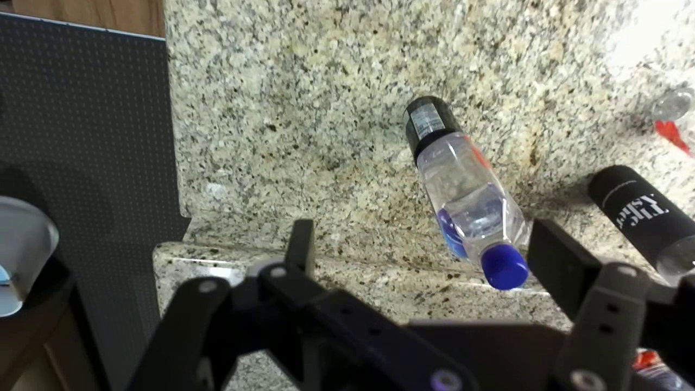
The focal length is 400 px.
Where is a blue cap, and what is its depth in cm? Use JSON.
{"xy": [505, 269], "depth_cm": 28.7}
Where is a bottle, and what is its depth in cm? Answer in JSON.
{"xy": [479, 215], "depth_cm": 32.1}
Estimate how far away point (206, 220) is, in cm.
60.4
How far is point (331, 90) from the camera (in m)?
0.517
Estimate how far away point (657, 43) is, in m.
0.496
